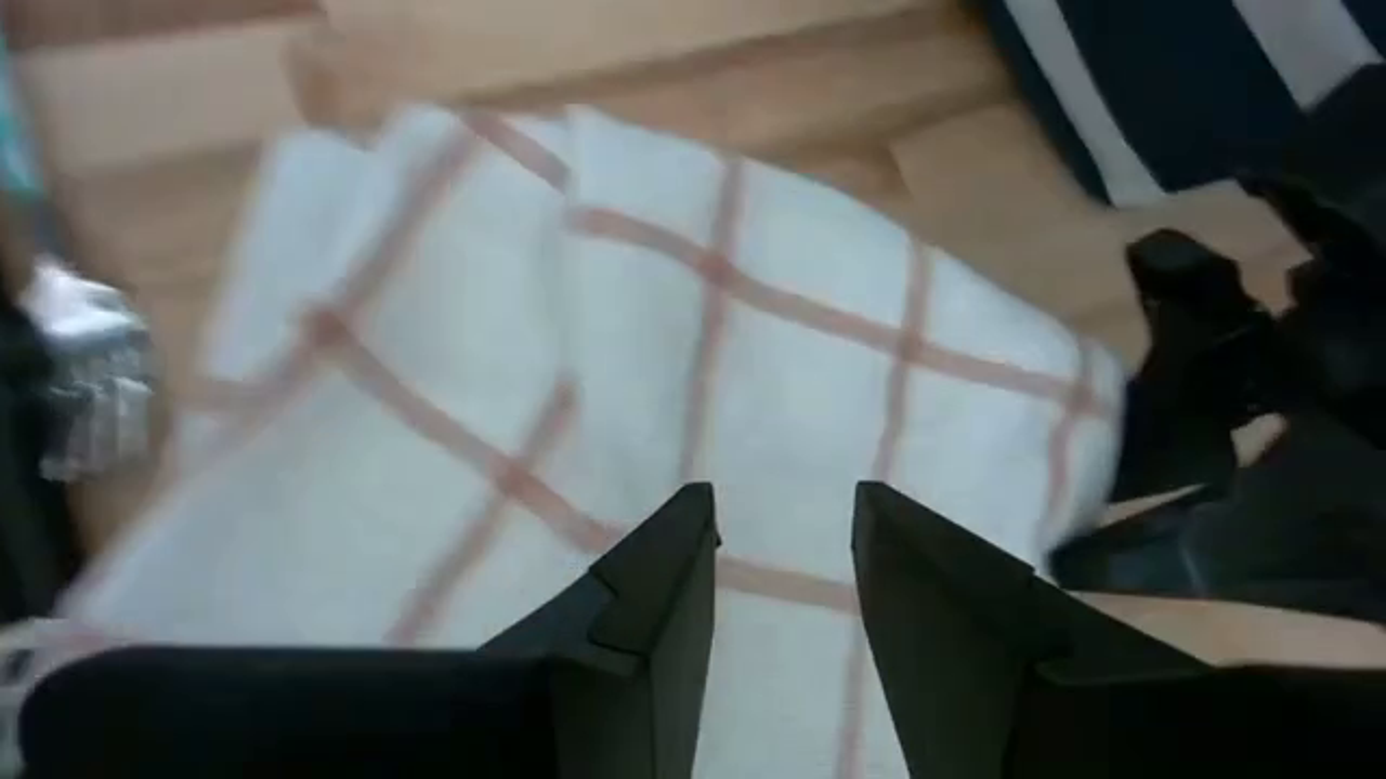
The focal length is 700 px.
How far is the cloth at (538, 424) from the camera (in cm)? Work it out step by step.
Actual size ≈ 28.9 cm
Endpoints: (205, 368), (1089, 518)
Apparent size = √((1089 - 205)² + (518 - 368)²) = 897 px
Distance from the camera = focal length × actual size / apparent size = 700 × 28.9 / 897 = 22.6 cm
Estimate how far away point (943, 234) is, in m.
0.311
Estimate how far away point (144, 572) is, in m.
0.199
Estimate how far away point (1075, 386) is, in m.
0.226
